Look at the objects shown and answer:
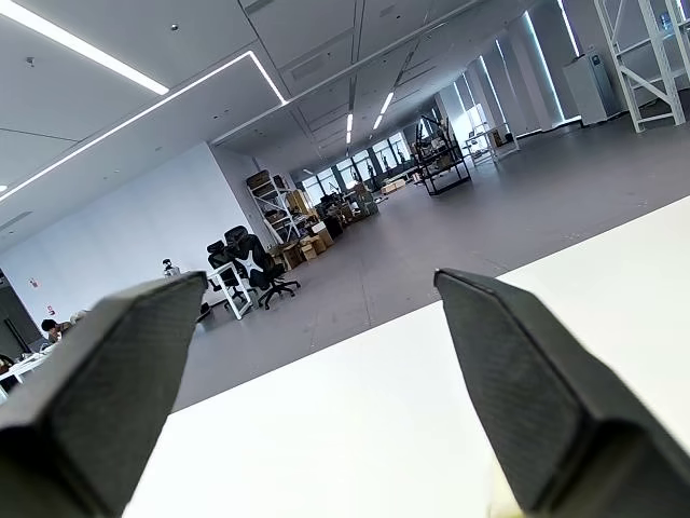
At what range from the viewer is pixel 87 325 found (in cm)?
6.1

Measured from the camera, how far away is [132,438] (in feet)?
0.206

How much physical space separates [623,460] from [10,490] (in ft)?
0.283

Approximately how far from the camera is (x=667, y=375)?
0.244 meters

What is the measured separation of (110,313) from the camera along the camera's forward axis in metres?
0.063

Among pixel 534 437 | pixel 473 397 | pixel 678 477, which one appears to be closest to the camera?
pixel 678 477

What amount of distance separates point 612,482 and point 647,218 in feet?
2.104

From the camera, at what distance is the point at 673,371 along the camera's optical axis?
245 mm

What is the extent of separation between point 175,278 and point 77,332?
0.088 ft

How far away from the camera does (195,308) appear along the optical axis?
88 mm

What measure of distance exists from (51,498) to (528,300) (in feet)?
0.291

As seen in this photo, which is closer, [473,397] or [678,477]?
[678,477]

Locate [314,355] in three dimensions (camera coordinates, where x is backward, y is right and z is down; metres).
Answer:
(-0.603, -0.056, 0.150)

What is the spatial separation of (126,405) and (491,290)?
0.076 m

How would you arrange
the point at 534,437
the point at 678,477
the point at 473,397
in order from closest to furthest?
the point at 678,477 → the point at 534,437 → the point at 473,397

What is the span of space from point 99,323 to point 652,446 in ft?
0.290

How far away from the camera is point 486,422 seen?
0.076m

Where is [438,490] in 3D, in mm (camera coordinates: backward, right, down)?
(-241, 69, 159)

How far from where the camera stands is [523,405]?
6.1cm

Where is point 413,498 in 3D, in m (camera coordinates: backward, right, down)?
(-0.244, 0.052, 0.167)

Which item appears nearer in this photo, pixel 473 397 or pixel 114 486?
pixel 114 486

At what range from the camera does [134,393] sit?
0.064 metres
